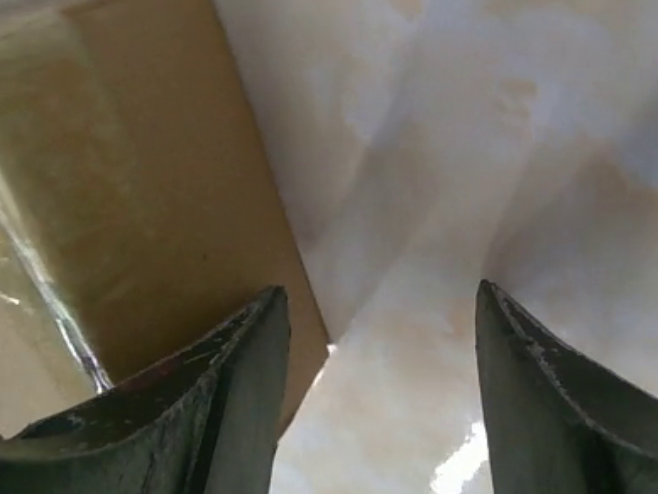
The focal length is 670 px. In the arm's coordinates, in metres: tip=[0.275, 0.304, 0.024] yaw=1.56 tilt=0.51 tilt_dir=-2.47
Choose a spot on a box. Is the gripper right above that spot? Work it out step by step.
Box: at (73, 142)
Going straight down, the gripper lands at: (398, 273)
Gap right in the picture ≈ -0.039 m
Gap up in the picture ≈ 0.047 m
Picture right, in the arm's axes = (cos(yaw), sin(yaw)) = (cos(1.56), sin(1.56)) = (0.011, 1.000)
Picture up, in the arm's axes = (-sin(yaw), cos(yaw)) = (-1.000, 0.011)
Move = gap right · picture right + gap up · picture up = -0.039 · (0.011, 1.000) + 0.047 · (-1.000, 0.011) = (-0.047, -0.038) m
New position = tip + move = (0.275, 0.304) + (-0.047, -0.038) = (0.228, 0.266) m
Length of the move = √((-0.047)² + (-0.038)²) = 0.060 m
Lined up (within 0.02 m)? 0.060 ≥ 0.02, so no
